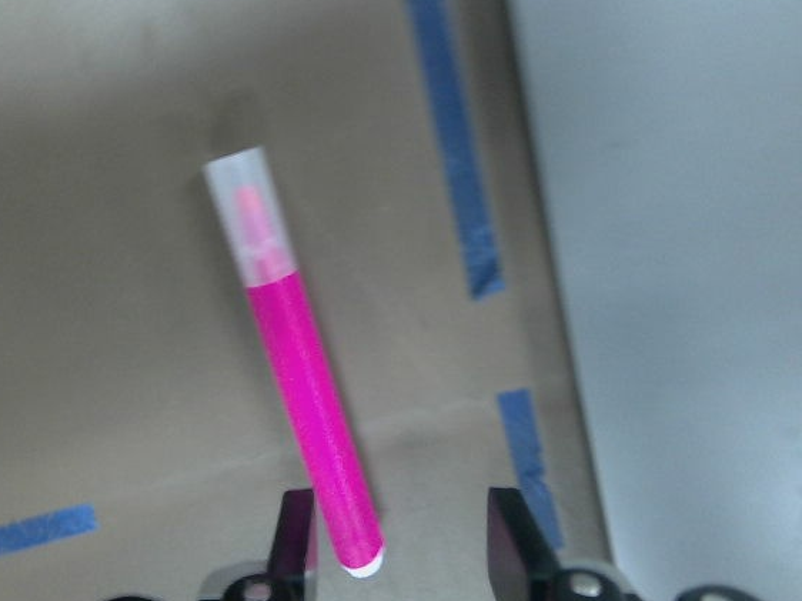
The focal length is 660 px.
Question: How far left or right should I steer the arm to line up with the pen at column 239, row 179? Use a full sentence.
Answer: The horizontal offset in the image from the tool tip to the pen at column 239, row 179 is 4.3 centimetres to the left.

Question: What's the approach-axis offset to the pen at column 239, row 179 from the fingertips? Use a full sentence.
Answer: The forward offset of the pen at column 239, row 179 from the gripper's fingertips along the gripper's pointing direction is 2.9 centimetres.

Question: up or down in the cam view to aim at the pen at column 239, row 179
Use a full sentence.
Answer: For pointing at the pen at column 239, row 179, the required shift in the wrist image is up.

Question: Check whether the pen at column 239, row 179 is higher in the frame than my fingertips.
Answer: Yes.

